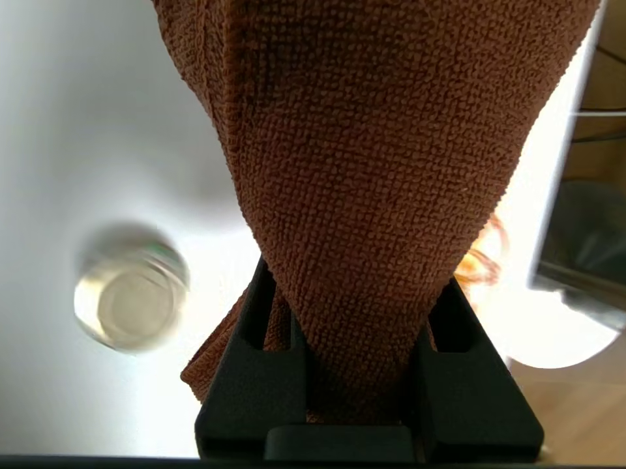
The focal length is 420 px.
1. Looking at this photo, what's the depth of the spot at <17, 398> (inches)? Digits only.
10.8
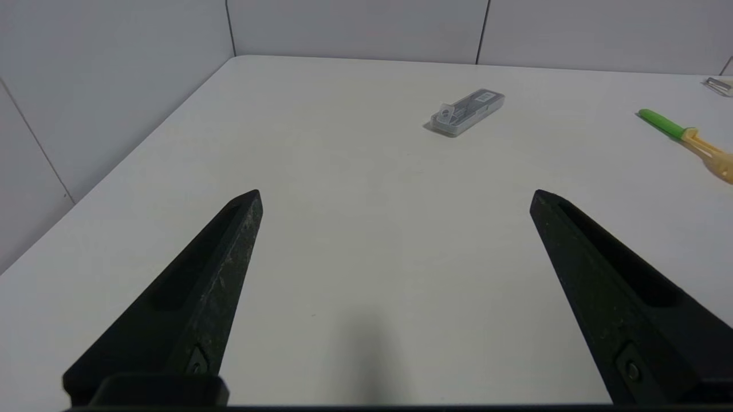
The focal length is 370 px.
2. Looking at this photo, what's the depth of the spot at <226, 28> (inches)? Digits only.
22.9
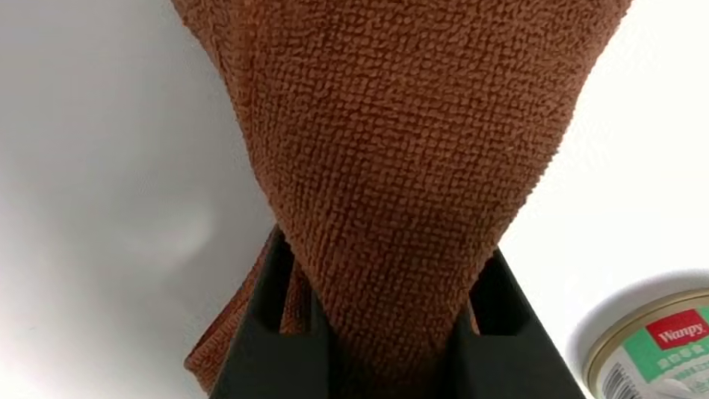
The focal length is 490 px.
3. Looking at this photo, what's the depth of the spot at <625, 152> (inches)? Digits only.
5.2
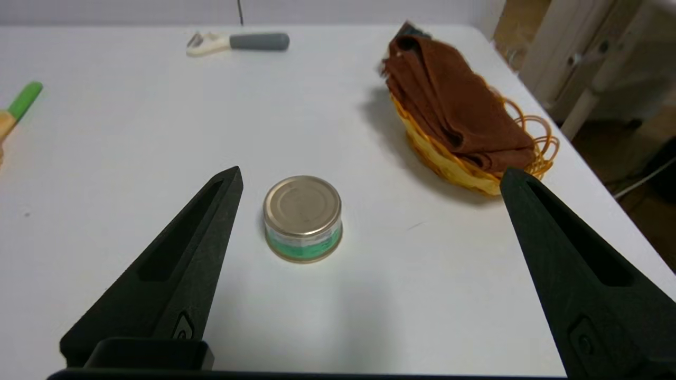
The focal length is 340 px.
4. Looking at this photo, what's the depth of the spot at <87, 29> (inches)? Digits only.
20.1
